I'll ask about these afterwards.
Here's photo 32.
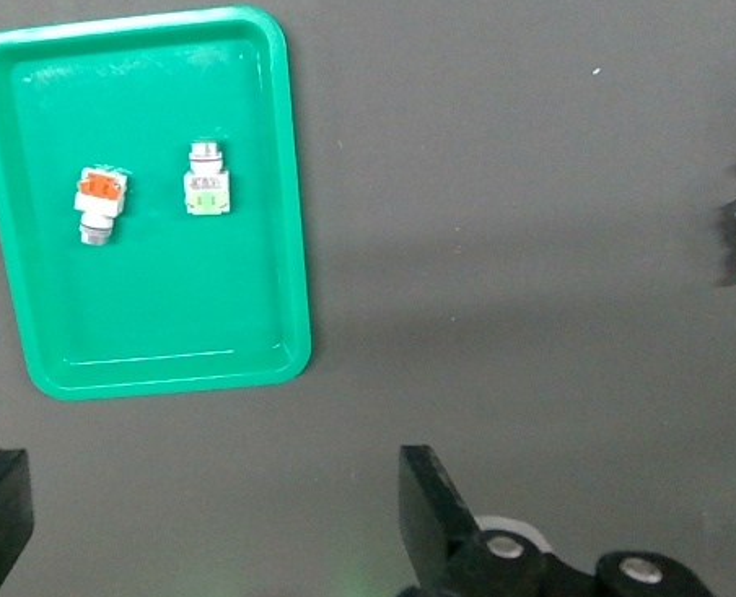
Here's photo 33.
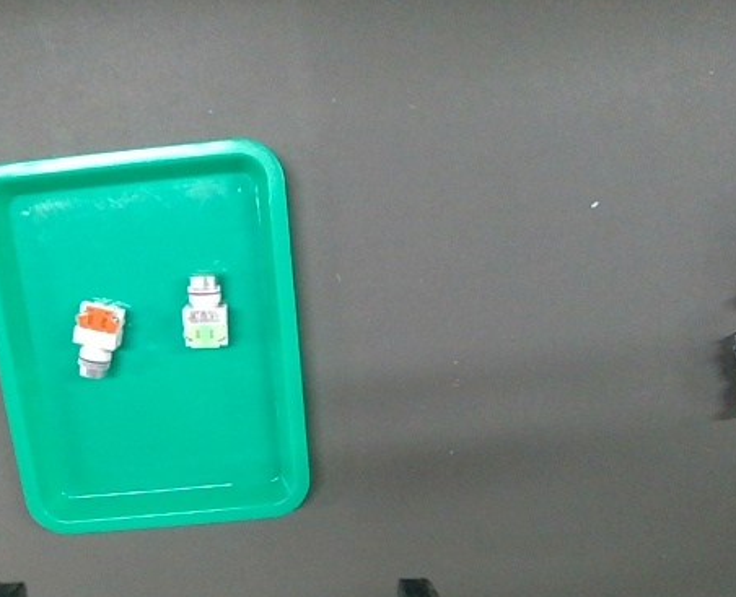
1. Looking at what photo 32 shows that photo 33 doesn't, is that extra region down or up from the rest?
down
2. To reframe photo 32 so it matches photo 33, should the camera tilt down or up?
up
